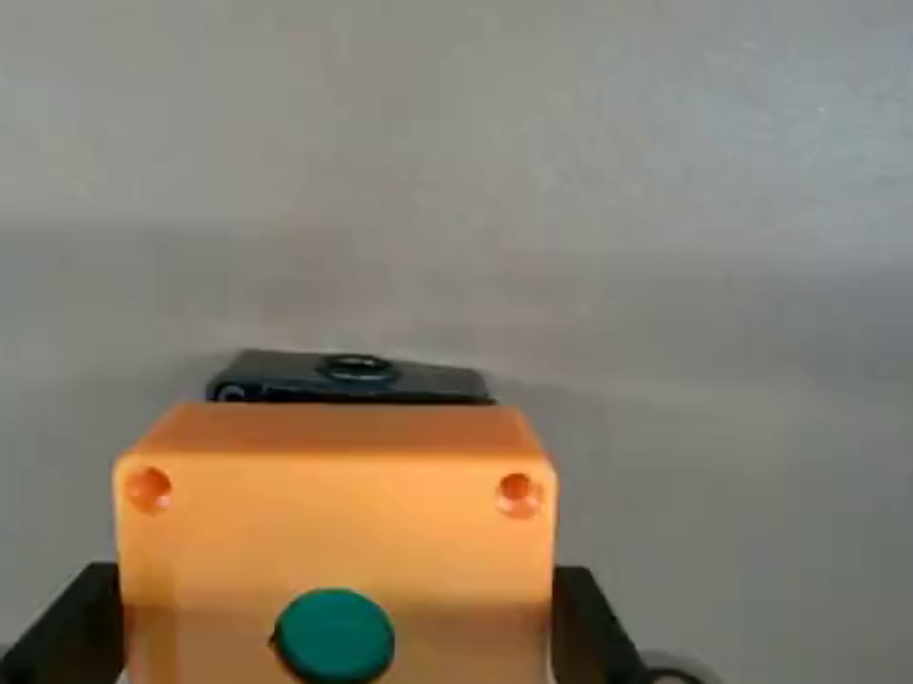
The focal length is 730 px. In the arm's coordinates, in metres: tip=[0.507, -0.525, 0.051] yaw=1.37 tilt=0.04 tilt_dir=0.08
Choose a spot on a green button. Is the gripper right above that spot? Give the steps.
Green button: pixel (337, 637)
Where the gripper would land: (344, 577)
Offset right in the image ≈ 0.001 m
Offset up in the image ≈ 0.002 m
Image right, in the arm's axes = (cos(yaw), sin(yaw)) = (cos(1.37), sin(1.37)) = (0.199, 0.980)
Image up, in the arm's axes = (-sin(yaw), cos(yaw)) = (-0.980, 0.199)
Move = offset right × image right + offset up × image up = 0.001 × (0.199, 0.980) + 0.002 × (-0.980, 0.199) = (-0.002, 0.001) m
Target = tip + move = (0.507, -0.525) + (-0.002, 0.001) = (0.505, -0.524) m
Length of the move = √((-0.002)² + 0.001²) = 0.002 m
Lined up (within 0.02 m)? 0.002 < 0.02, so yes
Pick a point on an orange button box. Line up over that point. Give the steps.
Orange button box: pixel (333, 481)
Where the gripper would land: (344, 577)
Offset right in the image ≈ 0.000 m
Offset up in the image ≈ 0.031 m
Image right, in the arm's axes = (cos(yaw), sin(yaw)) = (cos(1.37), sin(1.37)) = (0.199, 0.980)
Image up, in the arm's axes = (-sin(yaw), cos(yaw)) = (-0.980, 0.199)
Move = offset right × image right + offset up × image up = 0.000 × (0.199, 0.980) + 0.031 × (-0.980, 0.199) = (-0.030, 0.006) m
Target = tip + move = (0.507, -0.525) + (-0.030, 0.006) = (0.477, -0.519) m
Length of the move = √((-0.030)² + 0.006²) = 0.031 m
Lined up before the move (within 0.02 m)? 0.031 ≥ 0.02, so no
